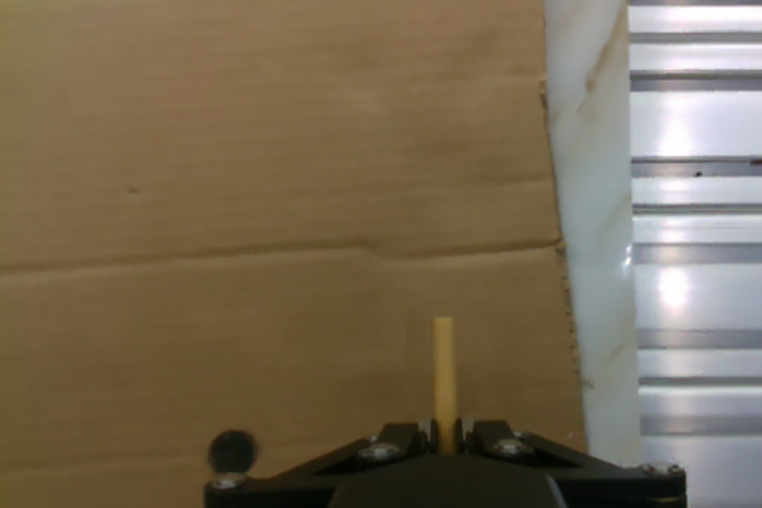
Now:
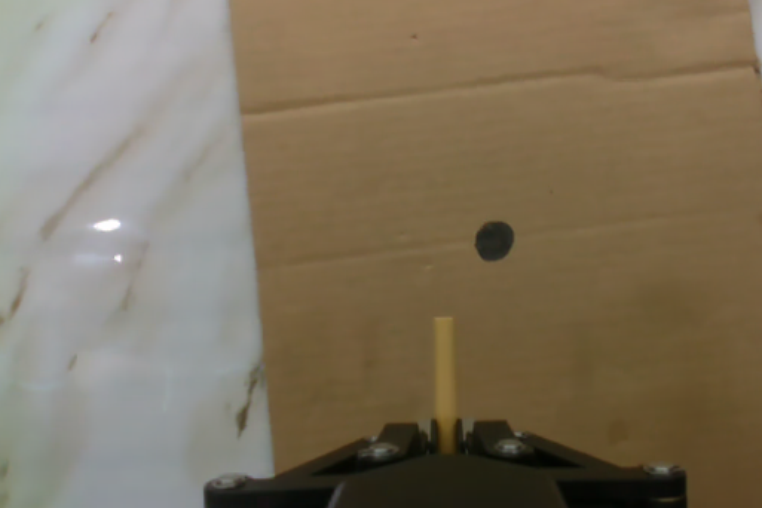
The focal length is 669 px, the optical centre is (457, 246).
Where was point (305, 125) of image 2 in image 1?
out of view
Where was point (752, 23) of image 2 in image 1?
[558, 192]
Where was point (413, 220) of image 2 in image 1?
[128, 424]
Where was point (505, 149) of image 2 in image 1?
[248, 338]
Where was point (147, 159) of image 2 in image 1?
out of view
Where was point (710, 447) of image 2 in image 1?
out of view
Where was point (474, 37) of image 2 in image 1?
[216, 196]
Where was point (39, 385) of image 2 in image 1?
out of view
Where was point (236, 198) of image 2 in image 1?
out of view
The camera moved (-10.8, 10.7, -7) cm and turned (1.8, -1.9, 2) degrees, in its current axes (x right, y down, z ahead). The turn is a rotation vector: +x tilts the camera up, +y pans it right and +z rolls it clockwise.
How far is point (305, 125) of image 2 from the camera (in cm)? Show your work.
Same point in image 1: out of view, so can't triangulate
Depth by eye ≈ 37.7 cm
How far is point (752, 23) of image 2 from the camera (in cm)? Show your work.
Same point in image 1: (558, 192)
Lens distortion: small
With the camera's turn undone = (558, 192) rotated by (-1.8, 1.9, -2) degrees = (579, 209)
Parallax in y = 209 - 23 = 186 px
Pixels from centre = 209 - 246 = -37 px
Depth = (focal length × move down - pixels from centre × move ahead) / parallax = (669 × 10.7 - (-37) × (-7)) / 186 = (7158.3 - 259) / 186 = 6899.3 / 186 = 37.1 cm
